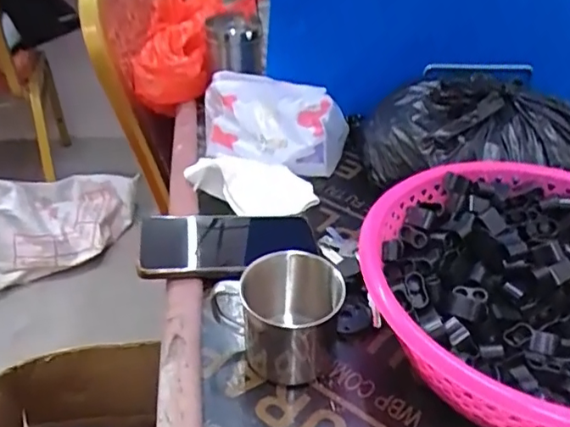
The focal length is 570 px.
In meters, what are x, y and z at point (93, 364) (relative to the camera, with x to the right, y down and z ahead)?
(-0.227, 0.180, 0.675)

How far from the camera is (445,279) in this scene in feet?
1.399

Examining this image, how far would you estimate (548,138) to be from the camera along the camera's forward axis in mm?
576

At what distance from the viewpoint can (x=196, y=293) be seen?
1.571 ft

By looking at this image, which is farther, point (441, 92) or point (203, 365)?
point (441, 92)

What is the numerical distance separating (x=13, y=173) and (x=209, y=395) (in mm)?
1875

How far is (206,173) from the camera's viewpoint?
58.8 cm

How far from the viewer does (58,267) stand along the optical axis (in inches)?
57.79

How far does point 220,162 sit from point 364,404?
0.308 metres

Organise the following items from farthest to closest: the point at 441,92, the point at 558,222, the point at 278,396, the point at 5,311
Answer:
the point at 5,311, the point at 441,92, the point at 558,222, the point at 278,396

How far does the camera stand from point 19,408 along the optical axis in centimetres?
72.5

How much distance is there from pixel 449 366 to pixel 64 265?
4.322ft

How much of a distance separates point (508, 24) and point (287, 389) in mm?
534

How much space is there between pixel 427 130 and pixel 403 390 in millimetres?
261

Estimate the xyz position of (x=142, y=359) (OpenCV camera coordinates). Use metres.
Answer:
(-0.172, 0.176, 0.686)

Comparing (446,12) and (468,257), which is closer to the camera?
(468,257)

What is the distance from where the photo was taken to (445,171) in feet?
1.605

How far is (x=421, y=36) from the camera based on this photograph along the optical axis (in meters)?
0.644

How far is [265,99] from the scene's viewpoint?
2.031 ft

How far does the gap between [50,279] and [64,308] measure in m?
0.085

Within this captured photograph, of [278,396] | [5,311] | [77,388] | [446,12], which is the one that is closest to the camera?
[278,396]

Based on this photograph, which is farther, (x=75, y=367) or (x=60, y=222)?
(x=60, y=222)

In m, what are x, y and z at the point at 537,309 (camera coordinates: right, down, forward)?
(0.192, 0.073, 0.432)
